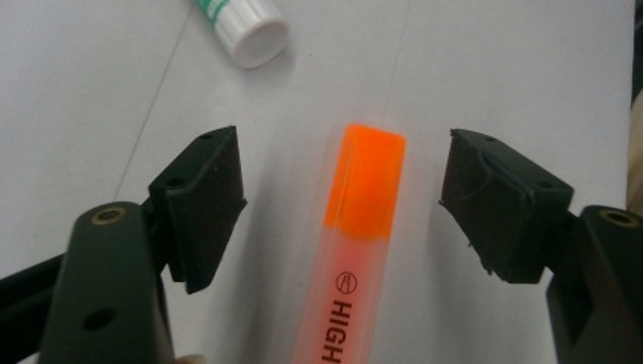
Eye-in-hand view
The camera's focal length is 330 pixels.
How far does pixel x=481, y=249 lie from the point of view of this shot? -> approx. 9.2 centimetres
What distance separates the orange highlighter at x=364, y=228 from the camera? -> approx. 11.4 centimetres
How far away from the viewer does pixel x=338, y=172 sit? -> approx. 12.1 centimetres
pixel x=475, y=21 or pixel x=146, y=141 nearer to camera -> pixel x=146, y=141
